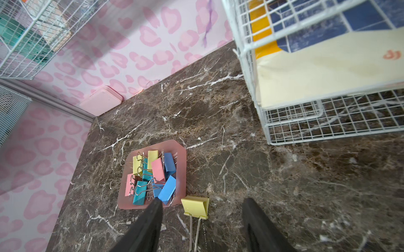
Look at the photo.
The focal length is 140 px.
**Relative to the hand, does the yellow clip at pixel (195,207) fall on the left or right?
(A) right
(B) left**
B

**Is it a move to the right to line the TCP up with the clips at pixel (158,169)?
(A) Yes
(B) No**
B

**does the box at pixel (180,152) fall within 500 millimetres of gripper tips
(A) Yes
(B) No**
A

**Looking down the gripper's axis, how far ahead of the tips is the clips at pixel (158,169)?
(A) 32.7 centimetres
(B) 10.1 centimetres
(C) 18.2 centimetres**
C

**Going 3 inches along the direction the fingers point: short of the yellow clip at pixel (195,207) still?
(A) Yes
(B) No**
A

